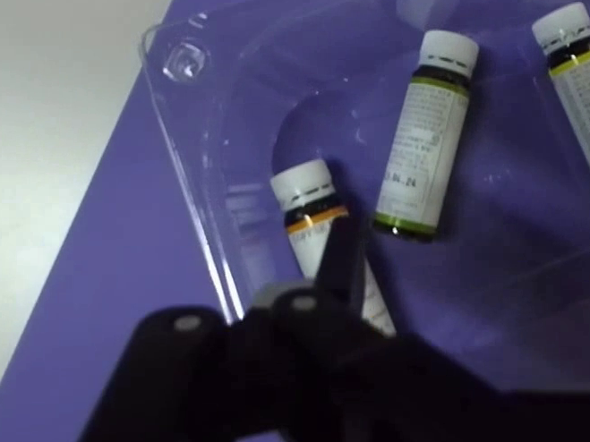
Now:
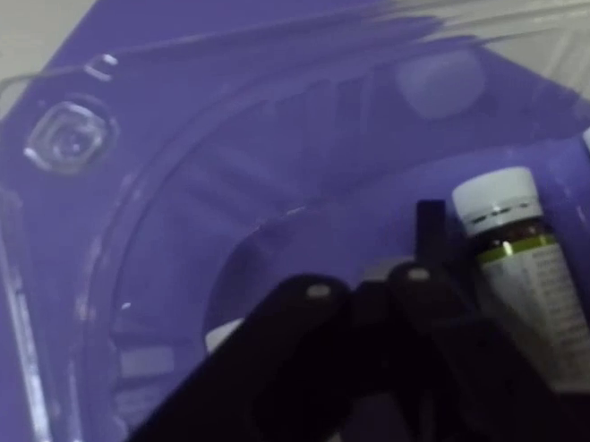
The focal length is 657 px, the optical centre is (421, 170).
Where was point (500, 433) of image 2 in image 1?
on the gripper
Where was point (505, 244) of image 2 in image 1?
moved
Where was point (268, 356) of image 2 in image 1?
on the gripper
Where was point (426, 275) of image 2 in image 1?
on the gripper
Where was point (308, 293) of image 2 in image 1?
on the gripper
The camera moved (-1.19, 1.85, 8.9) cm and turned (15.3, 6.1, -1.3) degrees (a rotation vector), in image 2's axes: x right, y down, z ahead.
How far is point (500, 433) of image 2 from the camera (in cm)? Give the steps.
Same point in image 1: it moves with the camera, so can't triangulate
Estimated depth ≈ 7.6 cm
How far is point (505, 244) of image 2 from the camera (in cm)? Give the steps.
Same point in image 1: it moved, so can't triangulate
Estimated depth ≈ 16.8 cm
